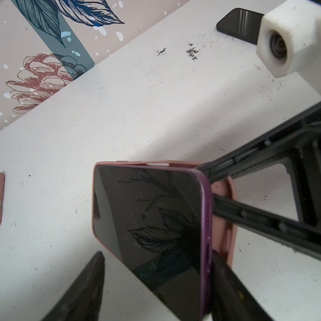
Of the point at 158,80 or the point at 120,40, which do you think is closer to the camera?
the point at 158,80

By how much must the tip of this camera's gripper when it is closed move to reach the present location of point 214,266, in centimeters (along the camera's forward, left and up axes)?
(-1.2, -2.9, 0.4)

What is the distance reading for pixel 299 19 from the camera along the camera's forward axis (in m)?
0.100

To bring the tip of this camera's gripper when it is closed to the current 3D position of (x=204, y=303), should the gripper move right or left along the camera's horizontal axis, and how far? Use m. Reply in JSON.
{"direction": "right", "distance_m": 0.024}

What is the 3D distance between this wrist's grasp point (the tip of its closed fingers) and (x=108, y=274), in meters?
0.234

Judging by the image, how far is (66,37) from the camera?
51.0 cm

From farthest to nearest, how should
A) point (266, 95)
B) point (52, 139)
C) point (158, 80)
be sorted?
1. point (52, 139)
2. point (158, 80)
3. point (266, 95)

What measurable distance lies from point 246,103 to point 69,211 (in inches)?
15.53

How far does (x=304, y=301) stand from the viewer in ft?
0.689

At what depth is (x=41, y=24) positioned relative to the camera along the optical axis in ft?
1.537

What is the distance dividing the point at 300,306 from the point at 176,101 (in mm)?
355

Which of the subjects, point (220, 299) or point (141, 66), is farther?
point (141, 66)

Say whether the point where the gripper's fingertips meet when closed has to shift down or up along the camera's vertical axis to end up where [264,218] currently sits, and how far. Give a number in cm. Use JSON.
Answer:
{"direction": "up", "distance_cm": 2.5}

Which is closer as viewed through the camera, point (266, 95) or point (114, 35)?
point (266, 95)

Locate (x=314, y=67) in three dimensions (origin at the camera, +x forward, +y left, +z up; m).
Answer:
(0.113, -0.093, 0.053)

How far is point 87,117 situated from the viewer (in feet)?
1.547

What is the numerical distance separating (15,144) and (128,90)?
373mm

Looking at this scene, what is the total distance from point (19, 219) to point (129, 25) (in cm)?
58.6

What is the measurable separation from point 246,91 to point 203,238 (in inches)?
13.68

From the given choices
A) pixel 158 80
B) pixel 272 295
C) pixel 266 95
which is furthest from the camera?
pixel 158 80

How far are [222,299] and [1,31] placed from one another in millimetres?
676

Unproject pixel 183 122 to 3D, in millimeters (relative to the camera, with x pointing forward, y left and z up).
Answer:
(368, -45, 73)

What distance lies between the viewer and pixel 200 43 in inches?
18.10

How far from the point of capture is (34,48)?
0.495 meters

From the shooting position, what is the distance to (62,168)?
41.4cm

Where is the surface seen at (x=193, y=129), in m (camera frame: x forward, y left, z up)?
(0.353, -0.063, 0.056)

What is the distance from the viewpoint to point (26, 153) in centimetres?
48.4
